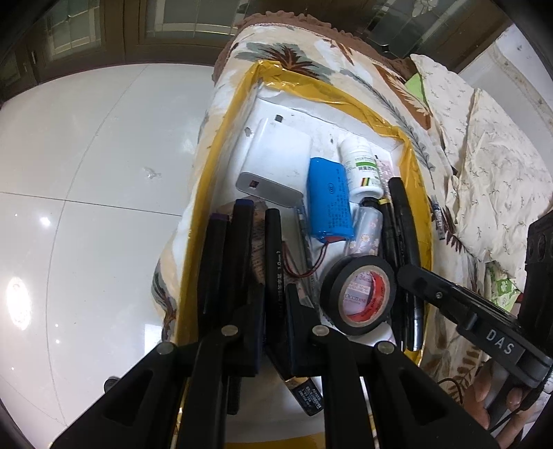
What's the camera's distance to pixel column 338, row 389? Tell me briefly.
Answer: The camera is 4.9 centimetres from pixel column 338, row 389.
How much larger is the depth of pixel column 166, row 129 than that of pixel column 243, row 280? Tell me briefly.
Answer: By about 50.0 centimetres.
State how much farther from the camera pixel column 176, row 84 is than pixel column 256, row 305. Tell me briefly.
Answer: Roughly 58.8 centimetres.
What's the camera's distance to pixel column 235, row 280? Tell me briefly.
Answer: That's 11.7 centimetres.
